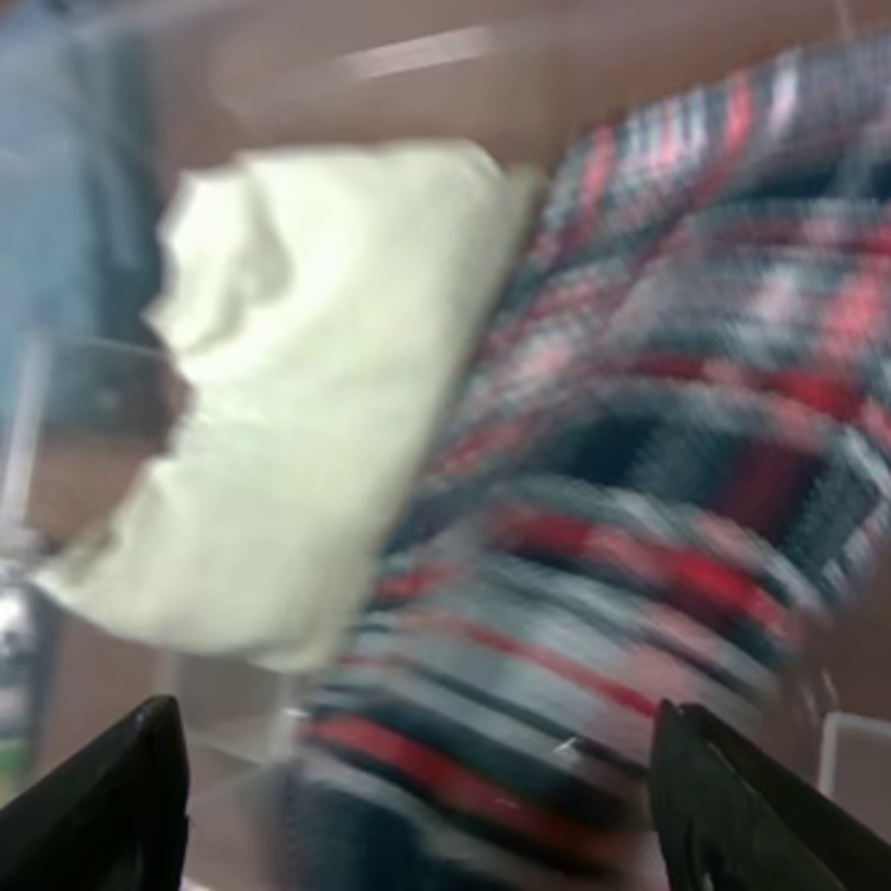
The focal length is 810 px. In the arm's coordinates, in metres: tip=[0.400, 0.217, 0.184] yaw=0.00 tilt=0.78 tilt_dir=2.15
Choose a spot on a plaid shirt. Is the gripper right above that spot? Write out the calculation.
Plaid shirt: at (634, 610)
Going straight down, the gripper lands at: (721, 653)
Gap right in the picture ≈ 0.008 m, after correcting for the viewing angle (in raw pixels, the point is left of the landing spot)
Gap up in the picture ≈ 0.015 m
Picture right, in the arm's axes = (cos(yaw), sin(yaw)) = (cos(0.00), sin(0.00)) = (1.000, 0.000)
Picture up, in the arm's axes = (-sin(yaw), cos(yaw)) = (0.000, 1.000)
Move = gap right × picture right + gap up × picture up = 0.008 × (1.000, 0.000) + 0.015 × (0.000, 1.000) = (0.008, 0.015) m
Goal = tip + move = (0.400, 0.217) + (0.008, 0.015) = (0.408, 0.232) m
Length of the move = √(0.008² + 0.015²) = 0.017 m
Lined up (within 0.02 m)? 0.017 < 0.02, so yes
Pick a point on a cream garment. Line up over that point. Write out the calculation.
Cream garment: at (342, 246)
Going straight down, the gripper lands at: (721, 653)
Gap right in the picture ≈ -0.097 m
Gap up in the picture ≈ 0.129 m
Picture right, in the arm's axes = (cos(yaw), sin(yaw)) = (cos(0.00), sin(0.00)) = (1.000, 0.000)
Picture up, in the arm's axes = (-sin(yaw), cos(yaw)) = (0.000, 1.000)
Move = gap right × picture right + gap up × picture up = -0.097 × (1.000, 0.000) + 0.129 × (0.000, 1.000) = (-0.097, 0.129) m
Goal = tip + move = (0.400, 0.217) + (-0.097, 0.129) = (0.303, 0.346) m
Length of the move = √((-0.097)² + 0.129²) = 0.161 m
Lined up to begin with (within 0.02 m)? 0.161 ≥ 0.02, so no
